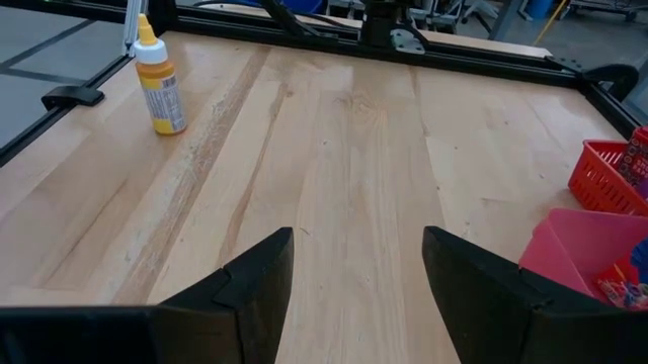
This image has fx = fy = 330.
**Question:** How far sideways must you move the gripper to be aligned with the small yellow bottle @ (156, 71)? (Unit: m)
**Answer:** Roughly 0.173 meters left for the small yellow bottle @ (156, 71).

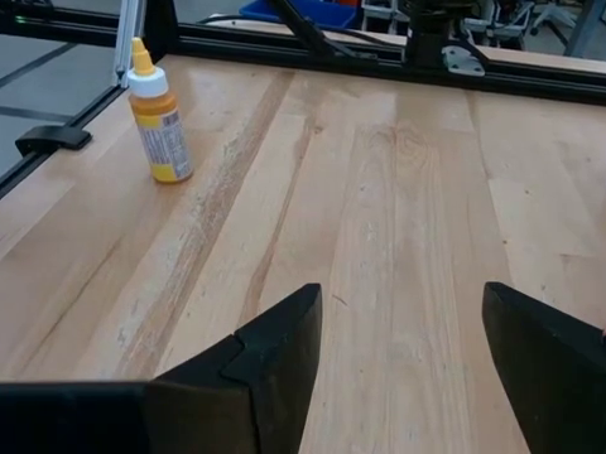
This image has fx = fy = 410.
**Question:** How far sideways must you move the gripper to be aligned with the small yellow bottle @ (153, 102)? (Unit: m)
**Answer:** Roughly 0.173 meters left for the small yellow bottle @ (153, 102).

